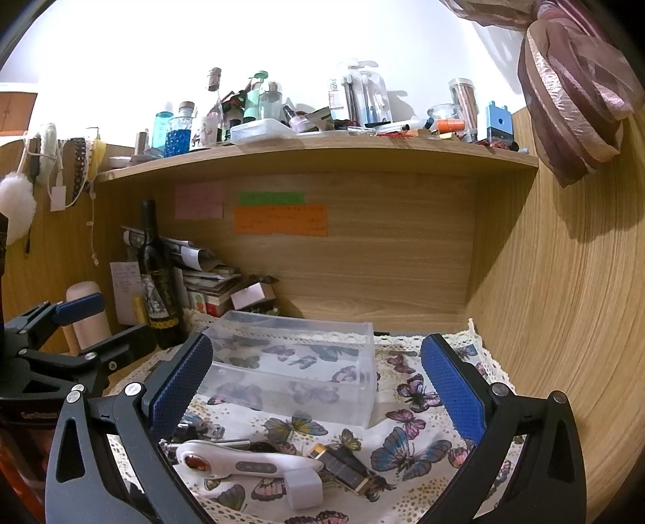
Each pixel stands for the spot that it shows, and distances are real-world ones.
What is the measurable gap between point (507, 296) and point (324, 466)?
355 millimetres

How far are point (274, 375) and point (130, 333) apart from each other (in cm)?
19.1

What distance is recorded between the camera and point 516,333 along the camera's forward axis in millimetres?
270

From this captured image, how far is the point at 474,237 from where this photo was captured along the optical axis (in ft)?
1.453

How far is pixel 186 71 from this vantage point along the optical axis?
0.481 m

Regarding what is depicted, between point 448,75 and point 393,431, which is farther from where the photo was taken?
point 448,75

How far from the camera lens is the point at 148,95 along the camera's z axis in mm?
512

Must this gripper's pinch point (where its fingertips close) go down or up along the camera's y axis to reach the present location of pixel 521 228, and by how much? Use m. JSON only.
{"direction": "up", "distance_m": 0.094}

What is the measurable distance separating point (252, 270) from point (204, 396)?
12.15 inches

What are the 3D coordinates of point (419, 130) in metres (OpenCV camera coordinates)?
(0.120, -0.160, 0.241)

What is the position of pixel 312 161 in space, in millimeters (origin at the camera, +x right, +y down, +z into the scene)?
(-6, -160, 354)

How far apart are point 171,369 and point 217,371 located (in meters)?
0.238

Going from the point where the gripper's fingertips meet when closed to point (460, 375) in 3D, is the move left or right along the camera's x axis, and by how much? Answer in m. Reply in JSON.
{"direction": "right", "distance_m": 0.051}

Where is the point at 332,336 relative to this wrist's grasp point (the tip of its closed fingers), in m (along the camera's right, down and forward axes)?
(0.030, 0.100, 0.349)

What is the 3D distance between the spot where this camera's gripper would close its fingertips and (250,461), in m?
0.183

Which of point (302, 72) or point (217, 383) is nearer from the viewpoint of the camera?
point (217, 383)

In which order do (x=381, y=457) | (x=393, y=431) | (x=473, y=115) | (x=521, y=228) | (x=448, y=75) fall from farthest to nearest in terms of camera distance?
(x=448, y=75)
(x=473, y=115)
(x=521, y=228)
(x=393, y=431)
(x=381, y=457)

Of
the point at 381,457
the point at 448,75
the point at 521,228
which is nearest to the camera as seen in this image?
the point at 381,457

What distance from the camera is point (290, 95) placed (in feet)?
1.516

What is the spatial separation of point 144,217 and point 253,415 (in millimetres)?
380

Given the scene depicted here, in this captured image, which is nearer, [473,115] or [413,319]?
[473,115]

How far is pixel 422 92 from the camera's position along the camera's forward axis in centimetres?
41.1

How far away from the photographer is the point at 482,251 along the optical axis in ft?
1.330

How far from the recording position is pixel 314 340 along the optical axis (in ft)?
1.550

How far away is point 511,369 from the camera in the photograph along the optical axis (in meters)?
0.264

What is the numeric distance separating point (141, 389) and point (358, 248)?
1.540ft

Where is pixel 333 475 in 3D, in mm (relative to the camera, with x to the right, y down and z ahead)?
(18, 214, 189)
